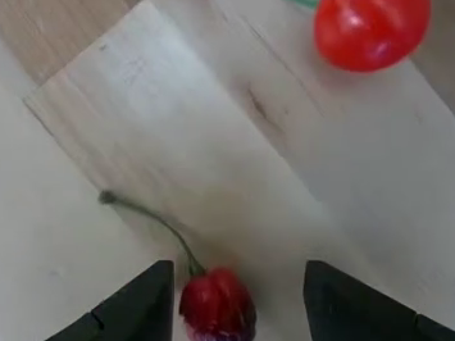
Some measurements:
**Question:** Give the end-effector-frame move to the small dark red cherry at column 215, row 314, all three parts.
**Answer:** left 9 mm / down 1 mm / back 13 mm

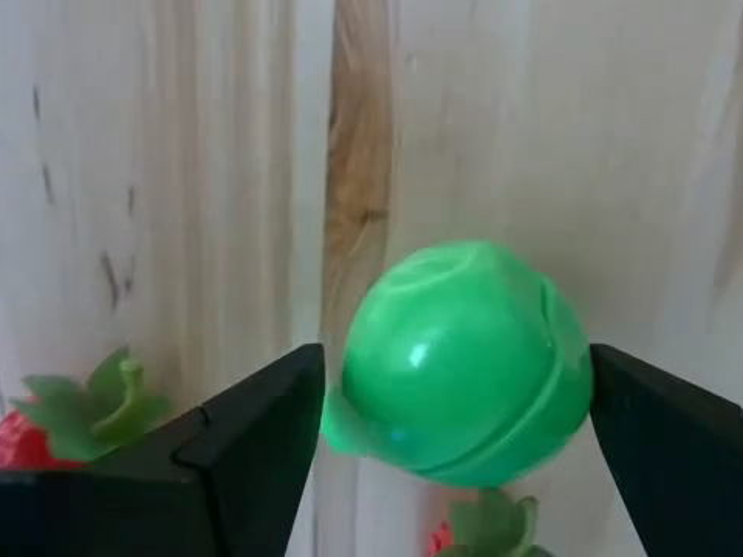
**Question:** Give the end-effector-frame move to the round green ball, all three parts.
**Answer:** left 4 mm / up 12 mm / back 19 mm

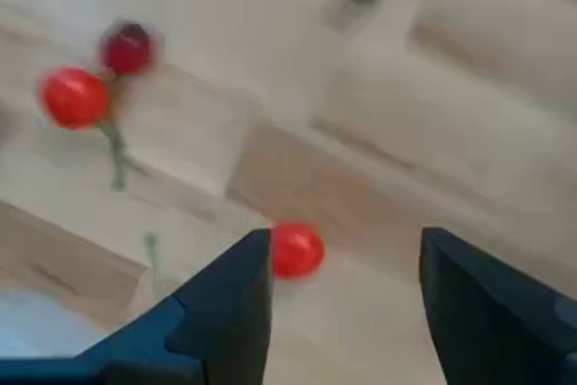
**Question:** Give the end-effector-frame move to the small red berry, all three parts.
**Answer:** left 13 mm / down 52 mm / forward 88 mm

